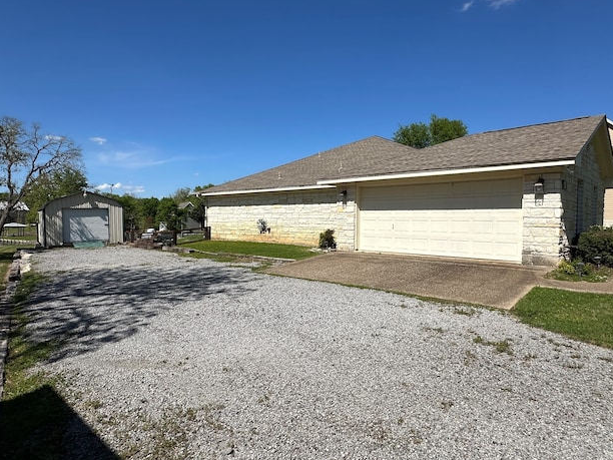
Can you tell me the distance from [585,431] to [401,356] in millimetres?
1736

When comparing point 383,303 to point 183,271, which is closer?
point 383,303

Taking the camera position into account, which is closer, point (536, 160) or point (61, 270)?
point (536, 160)

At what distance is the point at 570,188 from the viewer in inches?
393

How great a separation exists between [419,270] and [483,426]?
22.9 feet

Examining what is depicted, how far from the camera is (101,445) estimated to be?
2.59 meters

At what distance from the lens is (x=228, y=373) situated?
3743mm

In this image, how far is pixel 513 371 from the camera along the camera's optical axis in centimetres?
376

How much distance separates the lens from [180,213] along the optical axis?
33.7 meters

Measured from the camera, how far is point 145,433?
8.94 ft

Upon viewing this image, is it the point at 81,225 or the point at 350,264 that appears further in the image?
the point at 81,225

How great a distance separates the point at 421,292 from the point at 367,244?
19.4ft

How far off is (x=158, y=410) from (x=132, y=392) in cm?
48

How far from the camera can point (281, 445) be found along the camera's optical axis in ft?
8.48

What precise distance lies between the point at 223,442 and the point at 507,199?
32.6 ft

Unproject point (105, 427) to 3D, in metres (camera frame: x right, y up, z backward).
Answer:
(-1.55, -1.52, -2.81)

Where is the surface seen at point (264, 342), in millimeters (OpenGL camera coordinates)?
(-527, -1422, -4645)

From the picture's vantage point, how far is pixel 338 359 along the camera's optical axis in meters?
4.09

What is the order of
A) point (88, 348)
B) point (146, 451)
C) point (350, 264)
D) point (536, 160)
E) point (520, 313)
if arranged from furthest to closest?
point (350, 264) → point (536, 160) → point (520, 313) → point (88, 348) → point (146, 451)

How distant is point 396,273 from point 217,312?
16.4 feet

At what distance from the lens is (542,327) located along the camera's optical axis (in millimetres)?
5179

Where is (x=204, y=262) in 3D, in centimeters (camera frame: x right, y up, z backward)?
(-348, -110, -1254)

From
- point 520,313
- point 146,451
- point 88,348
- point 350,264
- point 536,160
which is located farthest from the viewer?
point 350,264
